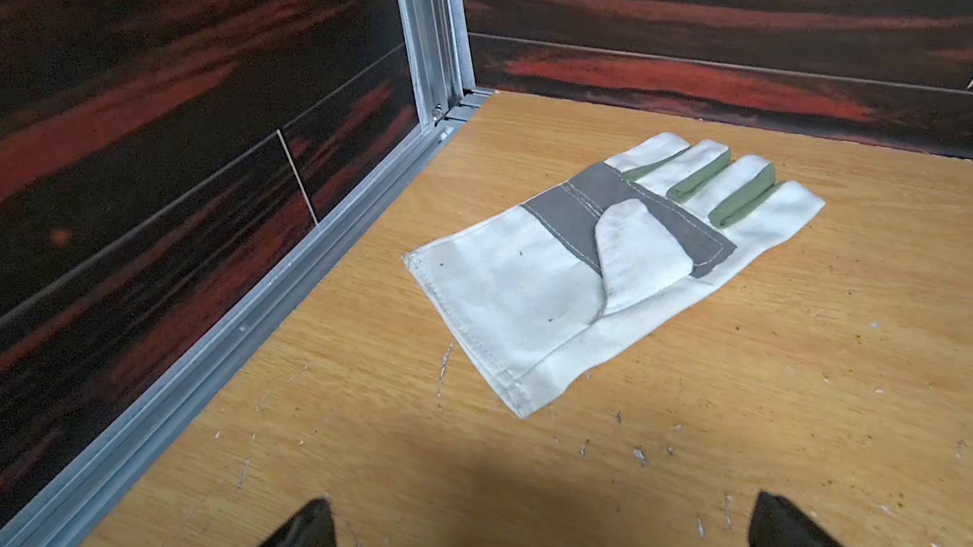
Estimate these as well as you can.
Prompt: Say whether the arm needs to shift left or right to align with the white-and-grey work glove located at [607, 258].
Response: Right.

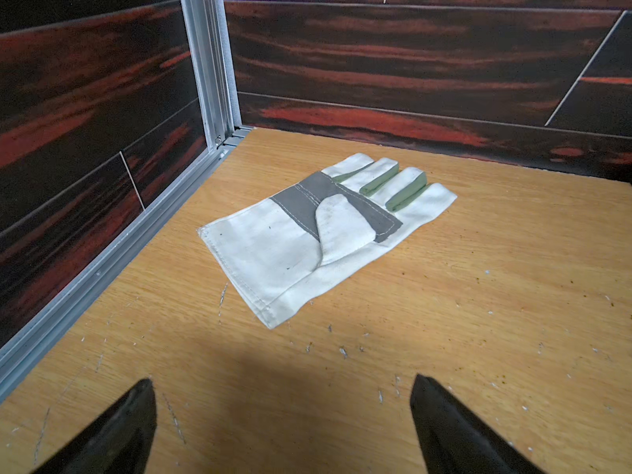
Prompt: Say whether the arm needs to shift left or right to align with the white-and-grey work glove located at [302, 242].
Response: Right.

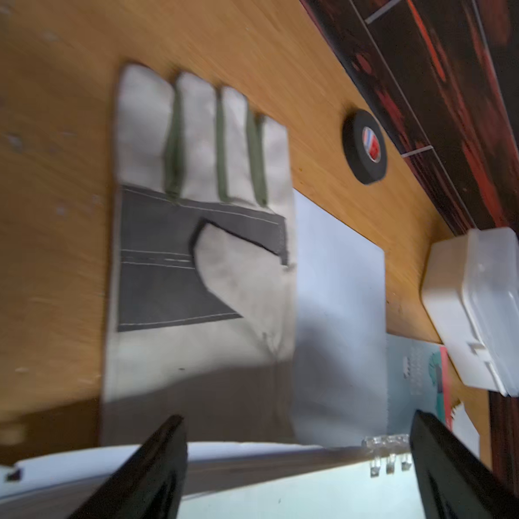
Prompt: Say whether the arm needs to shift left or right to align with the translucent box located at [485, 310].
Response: Right.

